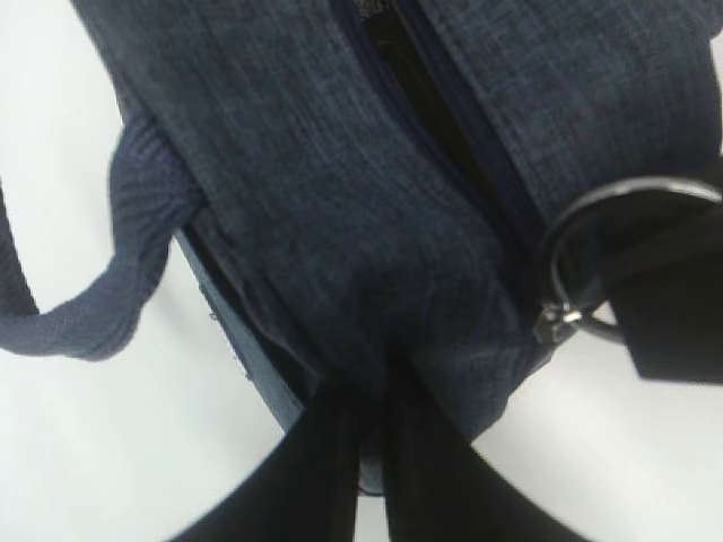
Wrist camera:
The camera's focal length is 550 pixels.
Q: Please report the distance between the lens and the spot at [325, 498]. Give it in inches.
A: Approximately 2.8 in.
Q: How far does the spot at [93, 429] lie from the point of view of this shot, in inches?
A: Approximately 9.6 in.
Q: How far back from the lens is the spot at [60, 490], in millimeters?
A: Approximately 233 mm.
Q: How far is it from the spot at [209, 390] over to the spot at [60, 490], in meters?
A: Approximately 0.070 m.
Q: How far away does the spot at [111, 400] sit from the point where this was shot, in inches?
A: Approximately 9.8 in.
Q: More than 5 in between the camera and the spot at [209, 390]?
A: Yes.
